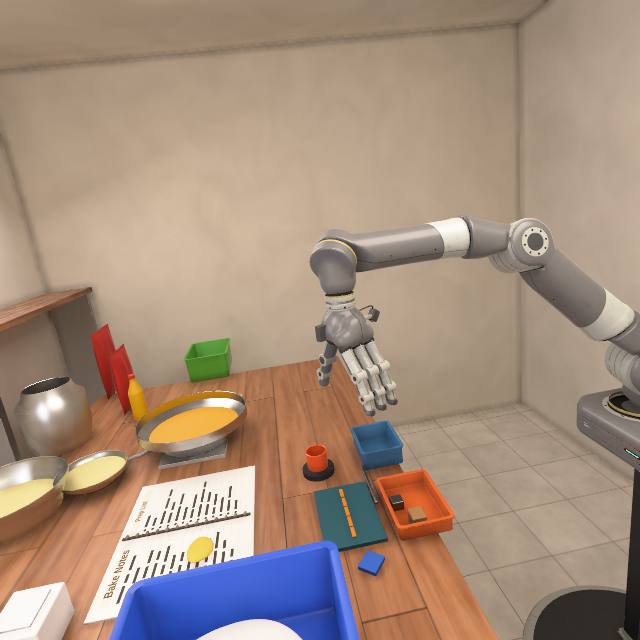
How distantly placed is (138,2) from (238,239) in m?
1.231

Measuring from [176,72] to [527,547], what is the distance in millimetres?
3048

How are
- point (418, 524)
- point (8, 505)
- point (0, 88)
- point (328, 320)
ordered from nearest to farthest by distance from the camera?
point (328, 320), point (418, 524), point (8, 505), point (0, 88)

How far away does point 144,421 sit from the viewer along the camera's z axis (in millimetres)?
1691

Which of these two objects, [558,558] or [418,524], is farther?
[558,558]

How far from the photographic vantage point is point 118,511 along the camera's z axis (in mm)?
1324

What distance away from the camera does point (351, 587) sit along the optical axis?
3.128 feet

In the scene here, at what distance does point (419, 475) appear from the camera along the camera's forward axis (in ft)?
4.117

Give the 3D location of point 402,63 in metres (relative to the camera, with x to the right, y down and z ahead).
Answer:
(0.497, -1.545, 2.549)

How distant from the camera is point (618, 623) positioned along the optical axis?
1308mm

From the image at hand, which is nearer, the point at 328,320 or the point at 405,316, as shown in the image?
the point at 328,320

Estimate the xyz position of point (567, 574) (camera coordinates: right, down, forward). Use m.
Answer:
(1.042, 1.072, 1.782)

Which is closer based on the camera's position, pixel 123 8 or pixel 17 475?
pixel 17 475

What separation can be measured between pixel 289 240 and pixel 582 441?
2208 millimetres

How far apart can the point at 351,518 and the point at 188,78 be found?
244.1 cm

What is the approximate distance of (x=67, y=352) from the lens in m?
2.643

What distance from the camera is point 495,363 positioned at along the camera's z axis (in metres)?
3.112

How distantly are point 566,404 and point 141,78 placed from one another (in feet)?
10.560

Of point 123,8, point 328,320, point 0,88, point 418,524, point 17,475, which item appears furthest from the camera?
point 0,88

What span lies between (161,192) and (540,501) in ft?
8.941

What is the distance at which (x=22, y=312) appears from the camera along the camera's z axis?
6.296ft

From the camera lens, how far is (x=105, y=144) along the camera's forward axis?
243.1 centimetres

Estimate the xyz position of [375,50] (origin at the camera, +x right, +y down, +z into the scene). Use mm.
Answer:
(329, -1599, 2512)
